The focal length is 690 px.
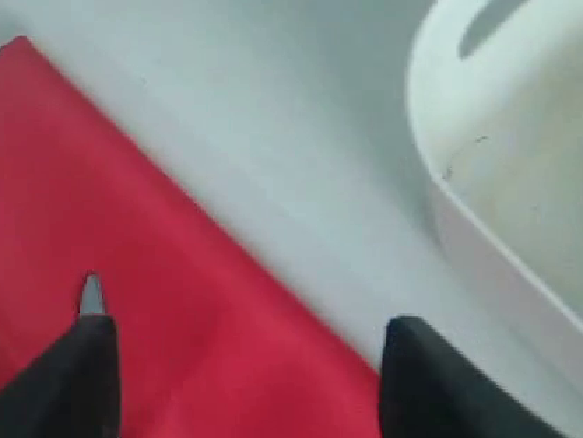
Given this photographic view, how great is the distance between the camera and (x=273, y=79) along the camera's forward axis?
37.2 cm

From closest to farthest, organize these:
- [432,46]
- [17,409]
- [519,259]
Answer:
[17,409] → [432,46] → [519,259]

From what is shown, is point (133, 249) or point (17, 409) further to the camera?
point (133, 249)

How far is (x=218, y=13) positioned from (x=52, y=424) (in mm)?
336

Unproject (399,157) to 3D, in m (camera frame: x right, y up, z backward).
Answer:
(0.054, 0.031, -0.350)

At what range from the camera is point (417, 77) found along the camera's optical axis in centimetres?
20.9

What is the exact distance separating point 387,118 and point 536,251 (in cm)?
9.5

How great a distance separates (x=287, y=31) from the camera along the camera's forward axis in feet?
1.240

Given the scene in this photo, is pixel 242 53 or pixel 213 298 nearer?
pixel 213 298

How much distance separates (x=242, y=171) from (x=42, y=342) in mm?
134

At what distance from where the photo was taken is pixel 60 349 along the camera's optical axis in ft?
0.330

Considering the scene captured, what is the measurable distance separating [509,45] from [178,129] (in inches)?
7.10

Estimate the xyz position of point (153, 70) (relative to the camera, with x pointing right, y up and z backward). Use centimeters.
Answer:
(-7.9, 8.5, -38.6)

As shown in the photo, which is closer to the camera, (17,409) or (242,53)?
(17,409)

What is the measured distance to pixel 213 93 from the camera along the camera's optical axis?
37.6 cm

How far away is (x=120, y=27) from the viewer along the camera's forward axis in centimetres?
39.7

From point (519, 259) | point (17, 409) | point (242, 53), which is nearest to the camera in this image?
point (17, 409)

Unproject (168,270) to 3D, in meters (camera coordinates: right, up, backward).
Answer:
(-0.062, -0.026, -0.347)

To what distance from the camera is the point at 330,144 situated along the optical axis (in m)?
0.357

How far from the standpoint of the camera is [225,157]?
36.5 cm

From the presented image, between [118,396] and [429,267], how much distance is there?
23.6cm

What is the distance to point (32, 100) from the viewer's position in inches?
15.21

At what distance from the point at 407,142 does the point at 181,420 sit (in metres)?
0.175
